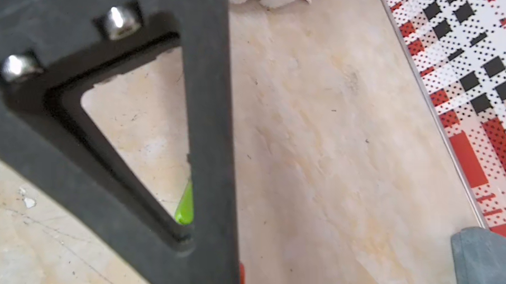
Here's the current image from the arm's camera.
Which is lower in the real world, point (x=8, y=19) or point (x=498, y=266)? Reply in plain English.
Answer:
The one that's lower is point (x=498, y=266).
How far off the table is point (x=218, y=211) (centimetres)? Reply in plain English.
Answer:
Relative to the table, the height of point (x=218, y=211) is 19.4cm.
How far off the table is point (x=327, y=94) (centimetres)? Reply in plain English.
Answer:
Measured up from the table, point (x=327, y=94) is at 0.0cm.
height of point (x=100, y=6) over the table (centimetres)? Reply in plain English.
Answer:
Measured up from the table, point (x=100, y=6) is at 21.3cm.
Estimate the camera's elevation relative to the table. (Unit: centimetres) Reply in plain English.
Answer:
The camera is 26.9cm above the table.
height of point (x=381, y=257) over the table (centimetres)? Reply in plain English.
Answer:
Measured up from the table, point (x=381, y=257) is at 0.0cm.
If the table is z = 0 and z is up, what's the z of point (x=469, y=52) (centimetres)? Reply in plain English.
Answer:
Measured up from the table, point (x=469, y=52) is at 4.6cm.
